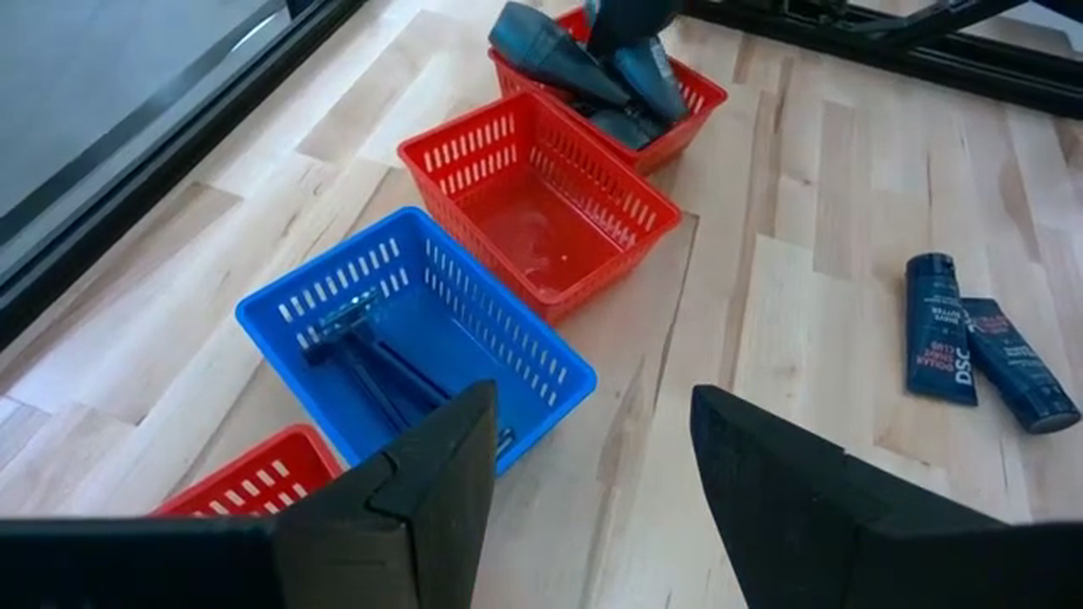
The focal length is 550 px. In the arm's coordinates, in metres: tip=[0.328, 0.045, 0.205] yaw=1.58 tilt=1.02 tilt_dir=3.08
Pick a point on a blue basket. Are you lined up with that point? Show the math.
Blue basket: at (425, 322)
Where the gripper would land if lowered straight down: (522, 602)
Error right in the picture: about -0.067 m
Error up in the picture: about 0.156 m
Picture right, in the arm's axes = (cos(yaw), sin(yaw)) = (cos(1.58), sin(1.58)) = (-0.009, 1.000)
Picture up, in the arm's axes = (-sin(yaw), cos(yaw)) = (-1.000, -0.009)
Move = error right * picture right + error up * picture up = -0.067 * (-0.009, 1.000) + 0.156 * (-1.000, -0.009) = (-0.155, -0.068) m
Target = tip + move = (0.328, 0.045) + (-0.155, -0.068) = (0.173, -0.023) m
Length of the move = sqrt((-0.155)^2 + (-0.068)^2) = 0.169 m
Lined up (within 0.02 m)? 0.169 >= 0.02, so no
